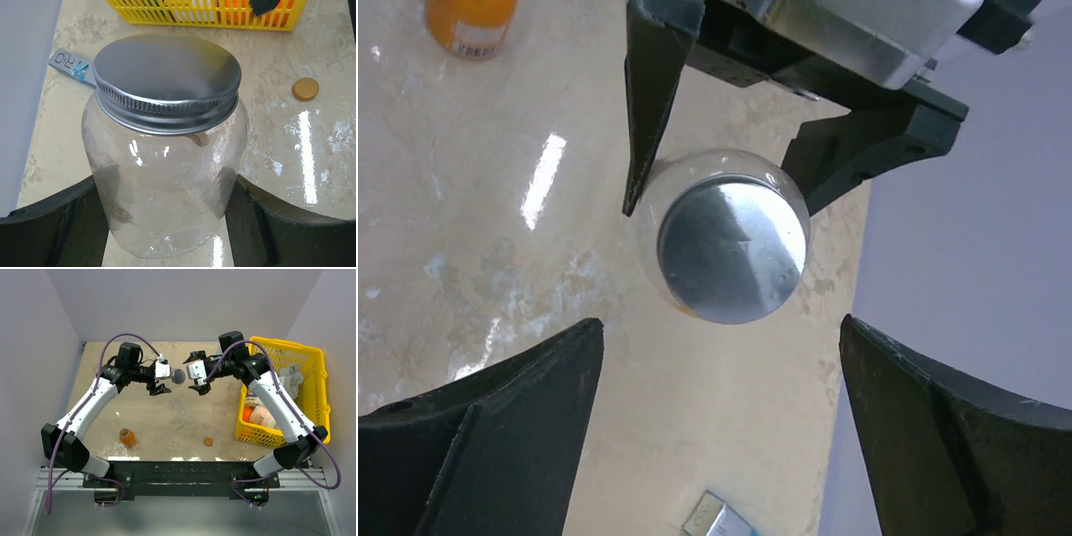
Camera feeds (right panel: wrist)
**Along the viewing direction, how far away is the cap at pixel (732,252)?
a) 15 cm
b) 8 cm**
a) 15 cm

